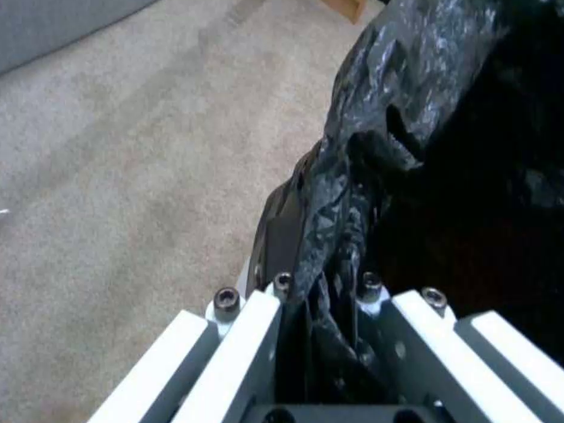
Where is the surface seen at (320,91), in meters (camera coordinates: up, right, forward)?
(0.232, 0.099, 0.759)

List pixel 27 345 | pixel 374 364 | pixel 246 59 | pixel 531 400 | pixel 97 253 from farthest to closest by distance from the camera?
pixel 246 59 > pixel 97 253 > pixel 27 345 > pixel 374 364 > pixel 531 400

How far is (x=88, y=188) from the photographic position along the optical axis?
0.424 metres

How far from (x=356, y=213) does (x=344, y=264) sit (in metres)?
0.014

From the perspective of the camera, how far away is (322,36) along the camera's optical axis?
3.002 ft

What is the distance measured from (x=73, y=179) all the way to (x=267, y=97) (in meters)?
0.402

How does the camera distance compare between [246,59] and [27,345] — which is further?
[246,59]

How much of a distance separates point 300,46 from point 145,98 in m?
0.470

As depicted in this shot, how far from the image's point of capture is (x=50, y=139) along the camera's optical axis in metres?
0.442

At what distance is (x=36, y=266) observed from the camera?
1.156ft

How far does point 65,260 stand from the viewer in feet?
1.201

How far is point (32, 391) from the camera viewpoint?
11.67 inches

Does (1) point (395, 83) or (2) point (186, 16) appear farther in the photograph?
(2) point (186, 16)

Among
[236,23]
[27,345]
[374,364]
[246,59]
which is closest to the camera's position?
[374,364]

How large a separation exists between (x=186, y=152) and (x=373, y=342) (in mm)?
479

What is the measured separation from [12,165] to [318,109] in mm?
578

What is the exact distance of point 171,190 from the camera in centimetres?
46.9

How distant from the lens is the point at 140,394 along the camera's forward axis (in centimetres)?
6.2

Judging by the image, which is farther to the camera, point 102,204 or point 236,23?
point 236,23

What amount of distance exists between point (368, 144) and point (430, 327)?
4.6 centimetres

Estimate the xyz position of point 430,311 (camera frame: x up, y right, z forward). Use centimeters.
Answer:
(-2.1, 4.1, 8.1)

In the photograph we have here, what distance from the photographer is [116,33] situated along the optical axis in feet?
1.999

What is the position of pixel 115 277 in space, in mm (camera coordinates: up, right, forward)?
(-63, -214, 377)
